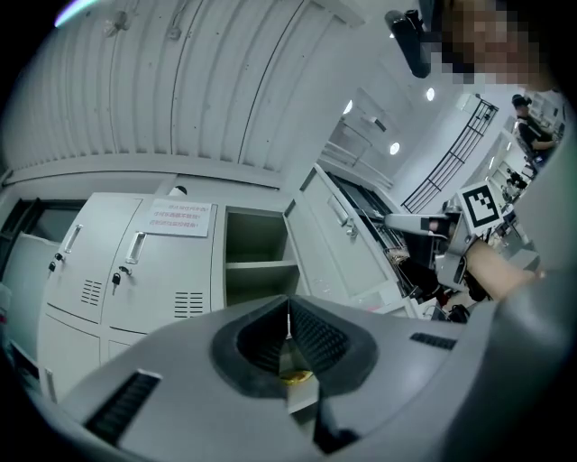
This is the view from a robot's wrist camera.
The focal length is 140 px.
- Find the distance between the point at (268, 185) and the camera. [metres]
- ~1.503m
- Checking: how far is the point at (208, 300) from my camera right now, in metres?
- ~0.278m
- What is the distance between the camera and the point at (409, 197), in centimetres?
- ~442.3cm
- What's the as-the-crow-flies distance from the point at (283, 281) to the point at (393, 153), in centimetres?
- ~622.5cm
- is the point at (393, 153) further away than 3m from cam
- yes
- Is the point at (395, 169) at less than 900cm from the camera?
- yes
